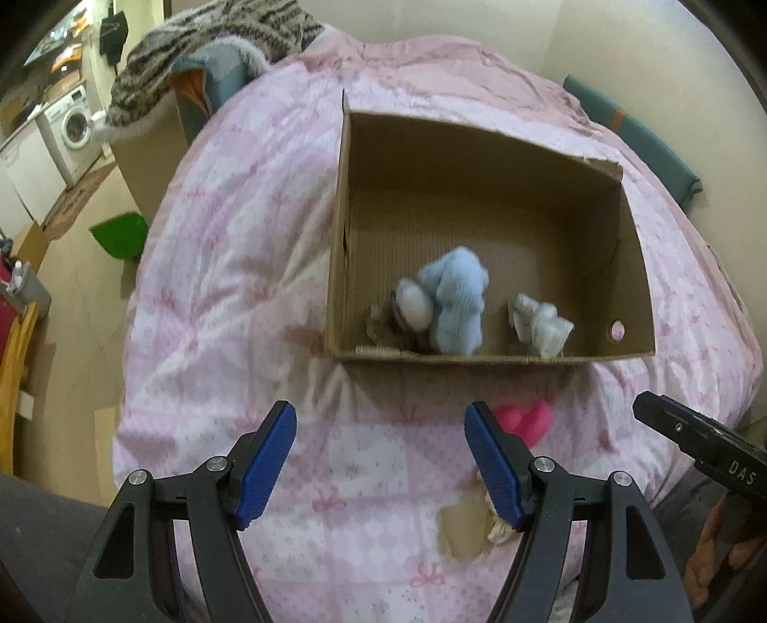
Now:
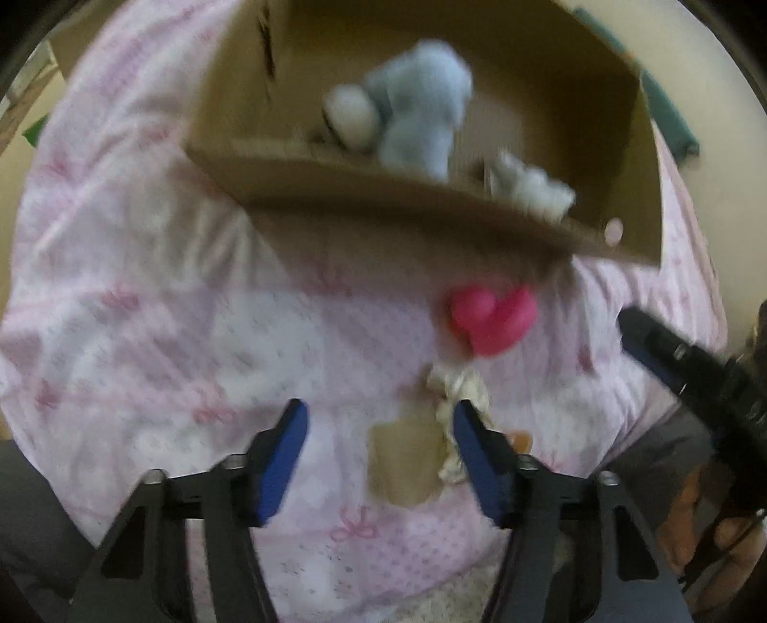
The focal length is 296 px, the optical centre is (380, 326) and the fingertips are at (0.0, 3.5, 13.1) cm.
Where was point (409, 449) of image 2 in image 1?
[467, 522]
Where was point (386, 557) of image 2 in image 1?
[450, 598]
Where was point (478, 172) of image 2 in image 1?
[504, 315]
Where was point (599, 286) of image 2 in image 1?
[614, 377]
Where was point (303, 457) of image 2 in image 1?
[392, 531]
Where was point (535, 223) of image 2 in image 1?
[545, 363]
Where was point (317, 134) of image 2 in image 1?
[390, 313]
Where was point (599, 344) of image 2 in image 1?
[618, 425]
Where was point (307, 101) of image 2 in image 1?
[375, 276]
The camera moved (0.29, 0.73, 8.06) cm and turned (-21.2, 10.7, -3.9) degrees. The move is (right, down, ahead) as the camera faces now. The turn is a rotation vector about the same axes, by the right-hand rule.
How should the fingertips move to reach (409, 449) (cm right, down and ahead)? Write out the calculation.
In image 1: (467, 522)
Lens distortion: too large to triangulate
Depth by eye ~ 14.9 cm
Right of the camera ~ 1.6 cm
Down from the camera ~ 6.7 cm
Offset = (right, down, depth) - fingertips = (1.6, 6.7, 14.9) - (0.0, 3.5, 13.1) = (1.6, 3.2, 1.8) cm
Would closing now pinch that exact spot? no
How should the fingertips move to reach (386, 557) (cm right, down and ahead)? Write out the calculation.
In image 1: (450, 598)
Lens distortion: too large to triangulate
Depth by eye ~ 12.2 cm
Right of the camera ~ 0.3 cm
Down from the camera ~ 12.3 cm
Offset = (right, down, depth) - fingertips = (0.3, 12.3, 12.2) - (0.0, 3.5, 13.1) = (0.3, 8.8, -0.9) cm
Would closing now pinch that exact spot? no
